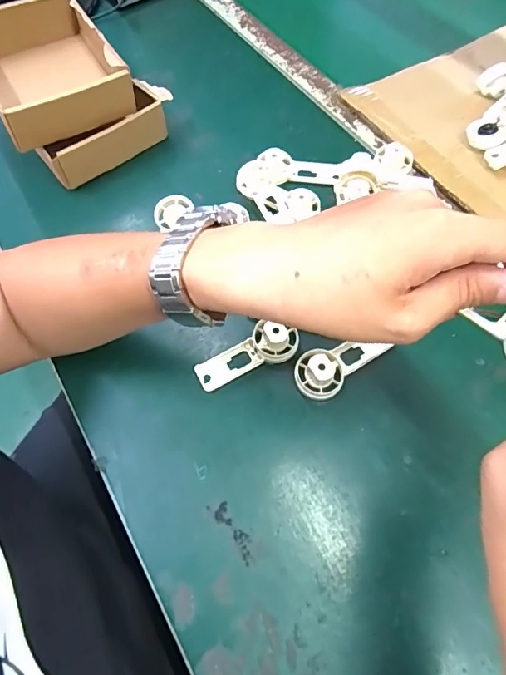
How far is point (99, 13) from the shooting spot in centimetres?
59.7

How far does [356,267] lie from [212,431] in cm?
22.5

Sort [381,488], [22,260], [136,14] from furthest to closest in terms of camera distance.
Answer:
[136,14] > [381,488] > [22,260]

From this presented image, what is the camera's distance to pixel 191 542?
1.205ft

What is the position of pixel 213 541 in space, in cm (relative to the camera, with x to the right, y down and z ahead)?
(-3.1, 14.1, 36.8)

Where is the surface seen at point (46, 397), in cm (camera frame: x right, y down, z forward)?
(-30.3, 7.9, 69.1)

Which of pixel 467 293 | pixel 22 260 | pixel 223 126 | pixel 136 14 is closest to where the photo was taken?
pixel 467 293

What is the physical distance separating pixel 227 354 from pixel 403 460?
161 mm

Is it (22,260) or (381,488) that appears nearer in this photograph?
(22,260)

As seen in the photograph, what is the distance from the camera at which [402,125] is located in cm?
51.6

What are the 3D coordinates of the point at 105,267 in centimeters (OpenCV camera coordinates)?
(-9.5, -4.8, 29.1)

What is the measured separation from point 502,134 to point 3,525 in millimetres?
568

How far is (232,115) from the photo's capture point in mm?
520

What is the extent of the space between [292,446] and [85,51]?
1.626 ft

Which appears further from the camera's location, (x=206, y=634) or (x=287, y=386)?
(x=287, y=386)

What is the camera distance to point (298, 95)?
1.794ft

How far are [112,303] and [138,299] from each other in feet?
0.074

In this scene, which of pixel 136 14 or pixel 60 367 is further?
pixel 136 14

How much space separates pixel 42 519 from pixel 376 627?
0.808 feet

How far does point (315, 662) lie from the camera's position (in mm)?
344

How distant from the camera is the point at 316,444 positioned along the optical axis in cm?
39.1

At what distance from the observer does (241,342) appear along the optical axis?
0.417m

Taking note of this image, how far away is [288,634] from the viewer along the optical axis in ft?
1.144
